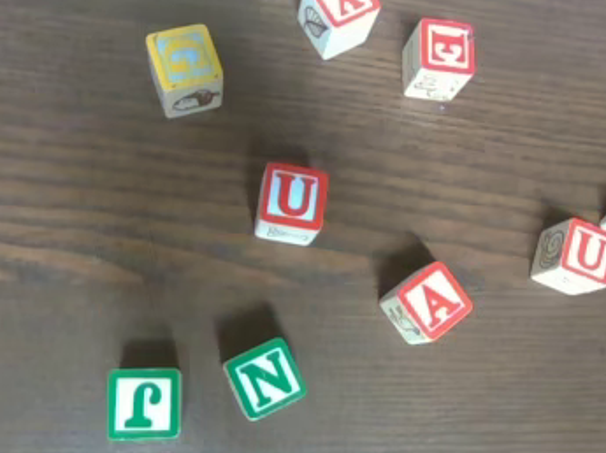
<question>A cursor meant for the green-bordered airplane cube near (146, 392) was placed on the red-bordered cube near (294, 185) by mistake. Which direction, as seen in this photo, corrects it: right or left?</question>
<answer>left</answer>
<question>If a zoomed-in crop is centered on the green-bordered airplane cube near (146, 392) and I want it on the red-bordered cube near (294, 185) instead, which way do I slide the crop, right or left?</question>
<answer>right</answer>
